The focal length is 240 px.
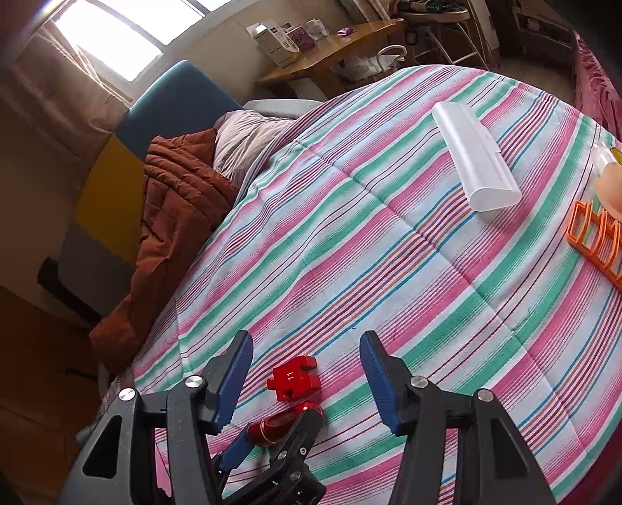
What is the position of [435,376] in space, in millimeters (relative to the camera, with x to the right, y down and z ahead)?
(90, 73, 136)

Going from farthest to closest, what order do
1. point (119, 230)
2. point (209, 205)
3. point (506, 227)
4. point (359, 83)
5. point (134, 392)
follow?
point (119, 230)
point (359, 83)
point (209, 205)
point (506, 227)
point (134, 392)

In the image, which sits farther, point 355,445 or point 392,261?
point 392,261

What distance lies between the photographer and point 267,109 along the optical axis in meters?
0.563

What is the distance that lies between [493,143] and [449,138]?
47 mm

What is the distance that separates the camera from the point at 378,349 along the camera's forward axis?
9.8 centimetres

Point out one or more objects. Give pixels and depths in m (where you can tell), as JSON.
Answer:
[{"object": "orange rack", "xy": [595, 241]}, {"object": "wooden desk", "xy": [334, 43]}, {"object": "cylinder", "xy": [272, 427], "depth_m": 0.162}, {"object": "white plastic case", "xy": [476, 155], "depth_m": 0.150}, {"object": "block", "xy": [294, 378], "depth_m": 0.183}, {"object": "brown quilt", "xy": [175, 218], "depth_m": 0.366}]

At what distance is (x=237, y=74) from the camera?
77.6 centimetres

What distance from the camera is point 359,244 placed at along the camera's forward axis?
21.9 cm

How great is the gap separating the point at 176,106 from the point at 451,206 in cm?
87.0

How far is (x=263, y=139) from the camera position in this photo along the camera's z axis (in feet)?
1.312

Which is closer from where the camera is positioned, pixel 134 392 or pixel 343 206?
pixel 134 392

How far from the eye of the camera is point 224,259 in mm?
318

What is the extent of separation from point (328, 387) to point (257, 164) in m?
0.362

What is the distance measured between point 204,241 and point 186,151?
25.6 centimetres

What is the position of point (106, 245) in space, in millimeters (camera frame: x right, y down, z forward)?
(-801, -104, 710)

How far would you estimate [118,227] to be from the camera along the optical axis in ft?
2.309

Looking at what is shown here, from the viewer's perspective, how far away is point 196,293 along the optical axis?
1.106 feet
